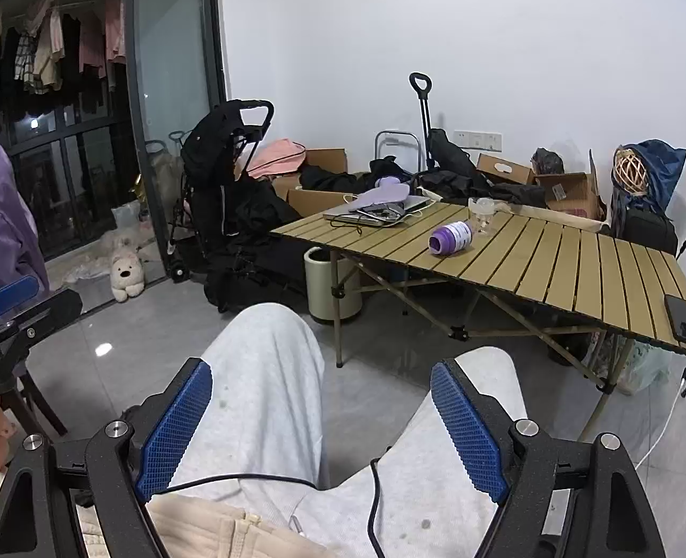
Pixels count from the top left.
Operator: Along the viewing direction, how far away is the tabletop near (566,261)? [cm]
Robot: 62.9 cm
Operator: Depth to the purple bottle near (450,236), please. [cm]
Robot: 67.9 cm
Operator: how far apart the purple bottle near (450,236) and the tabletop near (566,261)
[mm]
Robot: 291 mm
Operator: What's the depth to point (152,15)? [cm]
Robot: 134.8 cm
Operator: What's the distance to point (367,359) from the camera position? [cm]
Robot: 116.1 cm
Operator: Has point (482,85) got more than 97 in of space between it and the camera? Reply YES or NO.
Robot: NO
